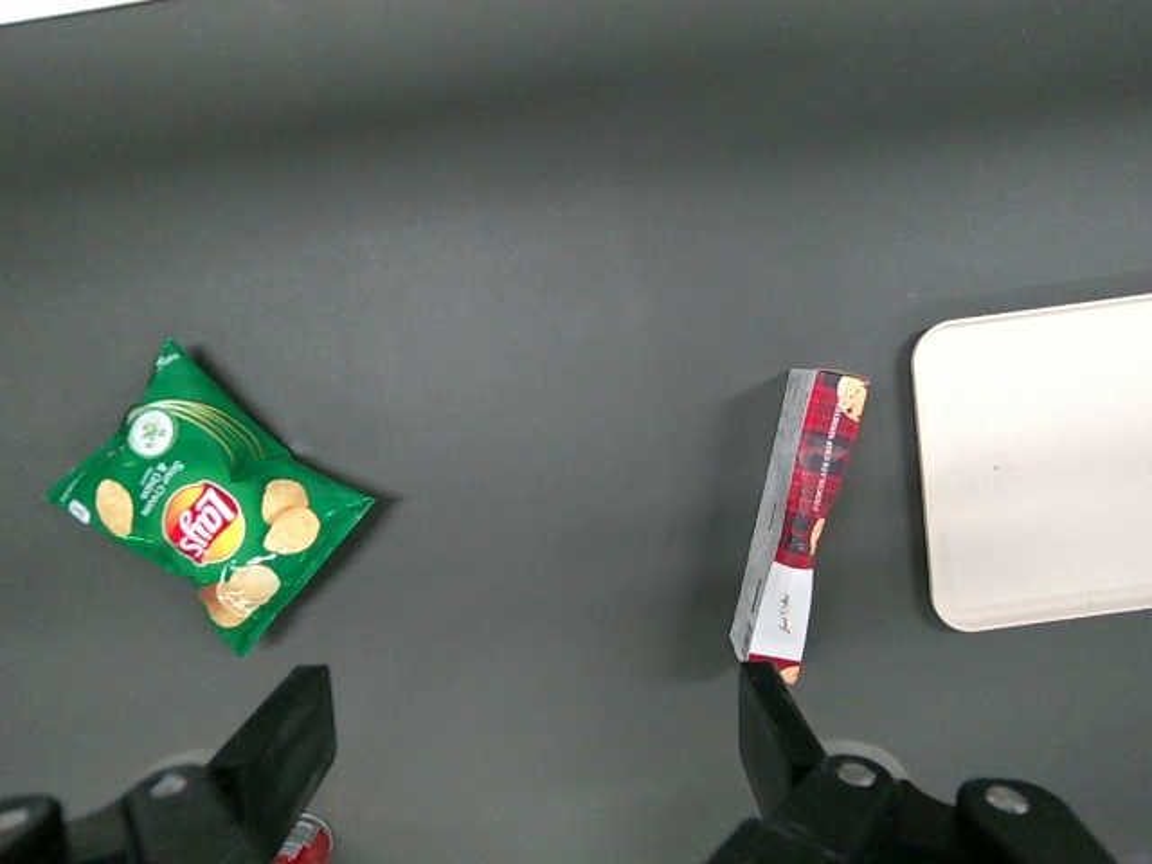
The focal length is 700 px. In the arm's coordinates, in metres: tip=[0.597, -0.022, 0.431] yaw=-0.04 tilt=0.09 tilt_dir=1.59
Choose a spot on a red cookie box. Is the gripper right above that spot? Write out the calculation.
Red cookie box: at (807, 513)
Going straight down, the gripper lands at: (566, 465)
Offset right in the image ≈ 0.172 m
Offset up in the image ≈ -0.028 m
Image right, in the arm's axes = (cos(yaw), sin(yaw)) = (cos(-0.04), sin(-0.04)) = (0.999, -0.040)
Image up, in the arm's axes = (-sin(yaw), cos(yaw)) = (0.040, 0.999)
Move = offset right * image right + offset up * image up = 0.172 * (0.999, -0.040) + (-0.028) * (0.040, 0.999) = (0.171, -0.035) m
New position = tip + move = (0.597, -0.022) + (0.171, -0.035) = (0.768, -0.057) m
Length of the move = sqrt(0.171^2 + (-0.035)^2) = 0.175 m
Lined up (within 0.02 m)? 0.175 >= 0.02, so no
